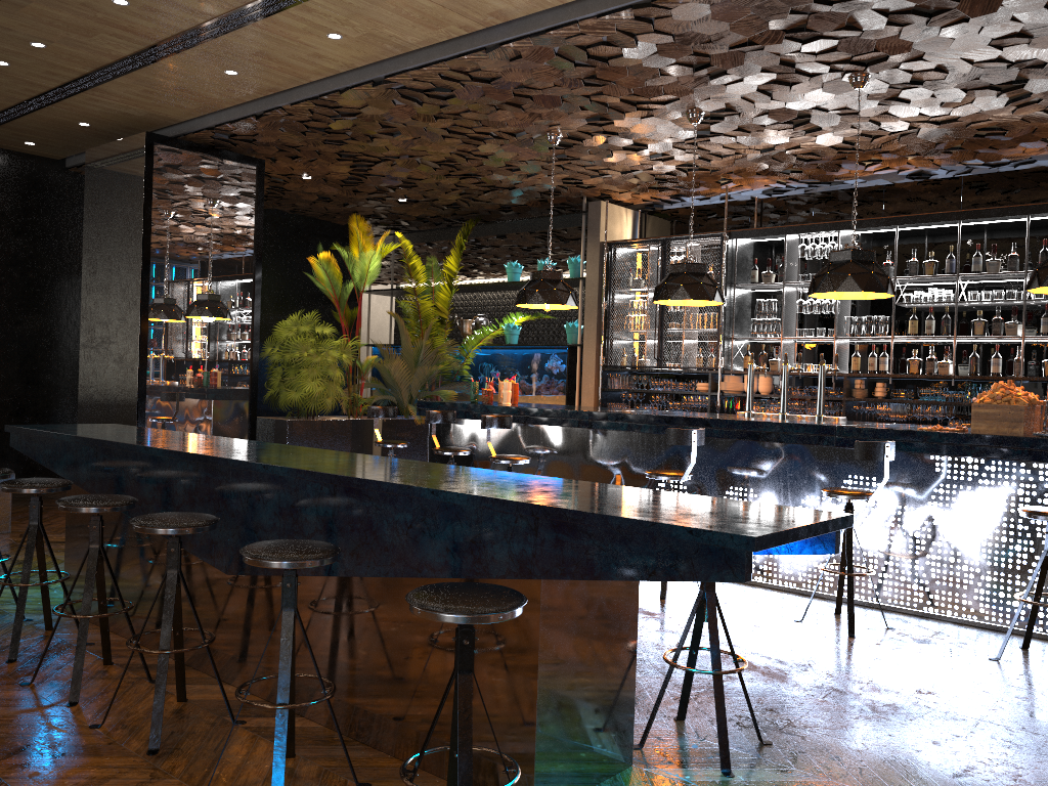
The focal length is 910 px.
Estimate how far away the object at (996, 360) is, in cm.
828.7
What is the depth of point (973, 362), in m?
8.336
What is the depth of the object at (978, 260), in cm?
840.3
